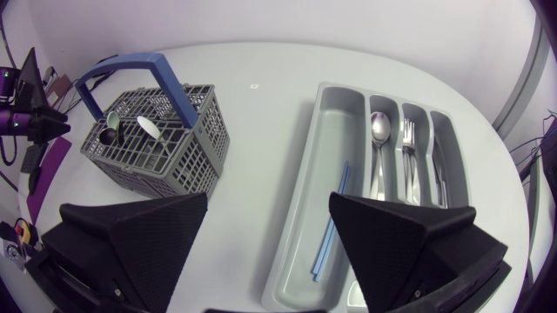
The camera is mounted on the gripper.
Prompt: How far is the spoon at <379, 130> from where the picture was taken?
Response: Roughly 306 millimeters.

Prompt: depth of the spot at pixel <241, 185> relative to the spot at pixel <398, 223>, how much more
Response: Roughly 244 millimeters.

Prompt: The spot at pixel <246, 63> vs the spot at pixel <439, 182>: is the first one nearer the camera? Answer yes or no.
Response: No.

Prompt: Check which of the spot at pixel <398, 201> and the spot at pixel <259, 125> is farther from the camera.
Response: The spot at pixel <259, 125>.

Prompt: Give me the range from the camera to the spot at pixel <183, 64>.
Response: Roughly 576 millimeters.

Prompt: Between the spot at pixel <259, 125> and the spoon at <379, 130>, how far is it?
Response: Roughly 217 millimeters.

